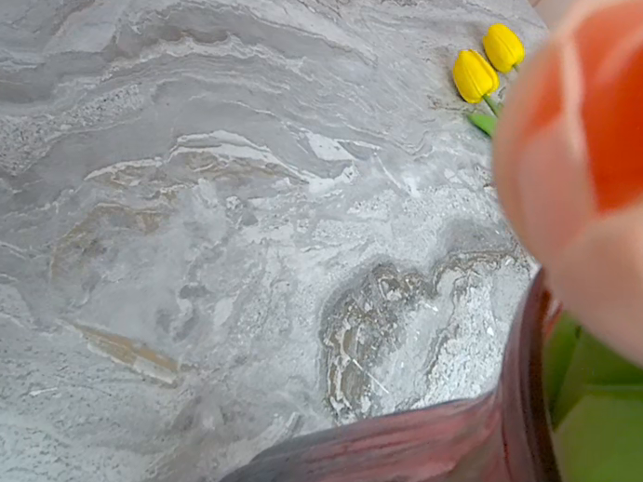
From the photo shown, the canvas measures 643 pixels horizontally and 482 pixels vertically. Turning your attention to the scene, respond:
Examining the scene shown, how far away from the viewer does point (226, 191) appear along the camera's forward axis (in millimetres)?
376

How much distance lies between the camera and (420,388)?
1.220 ft

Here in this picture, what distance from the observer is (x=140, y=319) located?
32.1cm

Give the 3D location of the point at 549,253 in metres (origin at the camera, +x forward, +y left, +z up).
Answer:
(0.050, -0.019, -0.001)

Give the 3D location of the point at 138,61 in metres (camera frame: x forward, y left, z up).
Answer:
(0.390, 0.106, 0.102)

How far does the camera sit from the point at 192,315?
33.2 cm

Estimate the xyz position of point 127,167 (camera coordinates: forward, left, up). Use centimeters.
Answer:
(35.6, 10.0, 3.9)

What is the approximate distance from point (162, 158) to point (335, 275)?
116mm

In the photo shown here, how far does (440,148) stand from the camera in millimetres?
483

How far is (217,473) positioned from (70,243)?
12.3 centimetres

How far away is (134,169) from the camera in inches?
14.02

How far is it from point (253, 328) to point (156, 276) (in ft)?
0.178

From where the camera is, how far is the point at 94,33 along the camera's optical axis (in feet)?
1.263

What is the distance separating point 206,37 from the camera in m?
0.424

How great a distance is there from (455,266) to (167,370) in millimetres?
204

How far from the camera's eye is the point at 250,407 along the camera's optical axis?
32.4 cm
